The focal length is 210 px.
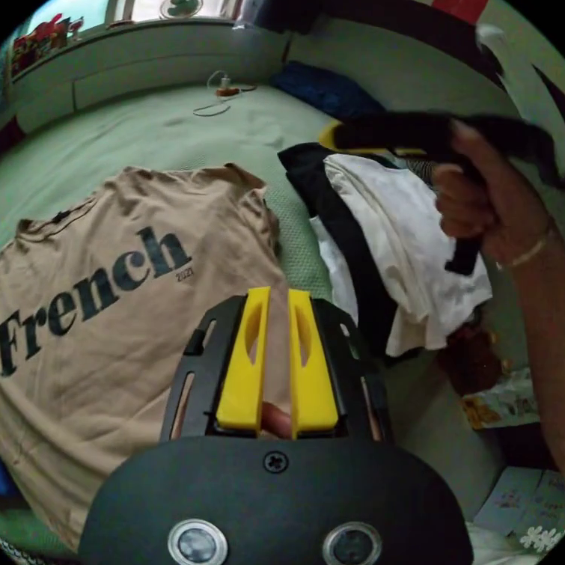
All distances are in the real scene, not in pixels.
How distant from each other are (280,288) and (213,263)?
116mm

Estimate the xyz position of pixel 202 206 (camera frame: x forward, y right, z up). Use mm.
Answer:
(386, -157, 151)

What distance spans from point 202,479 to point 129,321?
30.1 cm

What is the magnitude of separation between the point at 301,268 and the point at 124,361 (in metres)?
0.319

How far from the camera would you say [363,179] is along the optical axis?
283 millimetres

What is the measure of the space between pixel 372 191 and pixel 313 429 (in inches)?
11.86

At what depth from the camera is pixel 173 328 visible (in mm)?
272

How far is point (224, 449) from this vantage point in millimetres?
44

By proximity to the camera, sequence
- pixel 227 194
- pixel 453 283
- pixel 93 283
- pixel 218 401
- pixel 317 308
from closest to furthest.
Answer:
1. pixel 218 401
2. pixel 317 308
3. pixel 453 283
4. pixel 93 283
5. pixel 227 194

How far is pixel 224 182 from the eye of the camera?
17.03 inches

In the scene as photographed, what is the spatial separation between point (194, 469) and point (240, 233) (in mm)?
363

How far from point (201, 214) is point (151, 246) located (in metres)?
0.112

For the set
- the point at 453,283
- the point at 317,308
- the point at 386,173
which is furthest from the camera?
the point at 386,173

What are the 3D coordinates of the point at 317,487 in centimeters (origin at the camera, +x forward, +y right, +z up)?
(3.6, 0.9, -5.1)

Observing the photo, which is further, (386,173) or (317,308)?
(386,173)

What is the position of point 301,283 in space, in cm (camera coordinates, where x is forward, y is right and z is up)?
(35.3, 3.3, -0.1)

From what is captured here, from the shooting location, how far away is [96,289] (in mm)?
261

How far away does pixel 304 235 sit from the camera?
0.404 metres

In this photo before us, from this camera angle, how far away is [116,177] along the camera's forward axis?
1.155 feet

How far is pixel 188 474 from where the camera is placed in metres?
0.037

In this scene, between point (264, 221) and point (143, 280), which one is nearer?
point (143, 280)

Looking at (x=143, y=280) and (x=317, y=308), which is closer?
(x=317, y=308)

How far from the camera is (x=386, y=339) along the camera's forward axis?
264 mm
